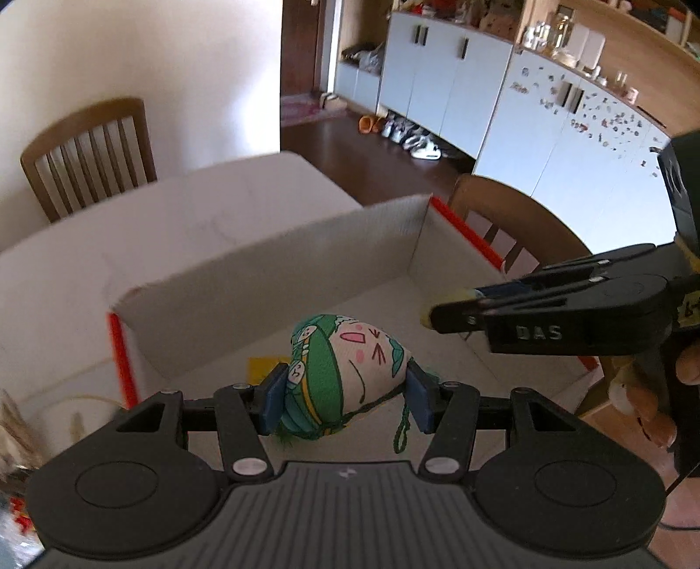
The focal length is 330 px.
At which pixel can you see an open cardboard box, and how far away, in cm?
[271, 258], 23.5 cm

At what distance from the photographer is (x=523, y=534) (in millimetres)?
37

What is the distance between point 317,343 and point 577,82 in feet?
5.76

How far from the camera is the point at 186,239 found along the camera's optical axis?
0.33m

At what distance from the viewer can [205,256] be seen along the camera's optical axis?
317 mm

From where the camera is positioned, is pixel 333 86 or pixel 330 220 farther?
pixel 333 86

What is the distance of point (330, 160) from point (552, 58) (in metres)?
1.47

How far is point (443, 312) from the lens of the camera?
15.7 centimetres

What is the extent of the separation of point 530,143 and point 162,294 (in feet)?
5.99

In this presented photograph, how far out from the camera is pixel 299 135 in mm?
2139

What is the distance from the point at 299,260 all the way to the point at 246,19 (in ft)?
3.47

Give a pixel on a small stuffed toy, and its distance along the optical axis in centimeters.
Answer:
(346, 372), 11.8 centimeters

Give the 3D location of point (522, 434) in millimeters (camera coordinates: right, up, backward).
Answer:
(43, -34, -66)

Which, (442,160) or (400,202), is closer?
(400,202)

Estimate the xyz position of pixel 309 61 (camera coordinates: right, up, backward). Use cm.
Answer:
(-33.0, 205.6, -237.1)

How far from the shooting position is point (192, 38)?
2.356 feet

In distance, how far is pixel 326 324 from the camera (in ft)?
0.43

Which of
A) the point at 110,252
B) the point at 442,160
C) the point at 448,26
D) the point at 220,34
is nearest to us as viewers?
the point at 110,252

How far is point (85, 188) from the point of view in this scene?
0.79 metres
